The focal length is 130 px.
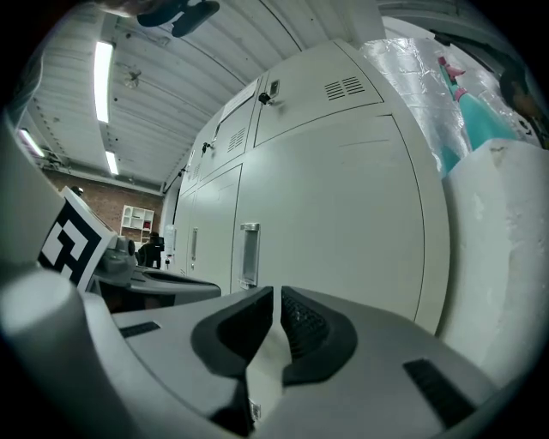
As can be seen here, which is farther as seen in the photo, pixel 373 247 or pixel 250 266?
pixel 250 266

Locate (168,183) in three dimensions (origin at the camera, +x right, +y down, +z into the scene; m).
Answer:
(-3.202, -1.114, 3.138)

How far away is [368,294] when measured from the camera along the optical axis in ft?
0.36

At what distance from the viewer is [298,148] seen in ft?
0.63

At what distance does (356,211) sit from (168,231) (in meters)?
2.04

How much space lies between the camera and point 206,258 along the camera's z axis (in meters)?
0.31

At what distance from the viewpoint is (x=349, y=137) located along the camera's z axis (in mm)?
146

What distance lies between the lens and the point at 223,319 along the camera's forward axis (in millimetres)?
51

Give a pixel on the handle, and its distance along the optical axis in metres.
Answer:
[250, 255], 0.218 metres

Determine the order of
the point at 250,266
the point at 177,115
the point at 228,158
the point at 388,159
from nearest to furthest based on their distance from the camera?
the point at 388,159
the point at 250,266
the point at 228,158
the point at 177,115

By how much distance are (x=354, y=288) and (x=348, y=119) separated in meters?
0.23

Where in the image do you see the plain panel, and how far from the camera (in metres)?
[343, 214], 0.141 metres

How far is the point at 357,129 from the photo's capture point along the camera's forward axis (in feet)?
0.46

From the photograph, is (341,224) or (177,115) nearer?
(341,224)

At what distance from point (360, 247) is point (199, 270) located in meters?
0.39

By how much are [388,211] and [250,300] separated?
15.3cm

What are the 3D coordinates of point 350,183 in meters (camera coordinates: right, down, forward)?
(0.090, -0.045, 0.141)

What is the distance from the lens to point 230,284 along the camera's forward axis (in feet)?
0.78

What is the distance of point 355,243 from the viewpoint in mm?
129
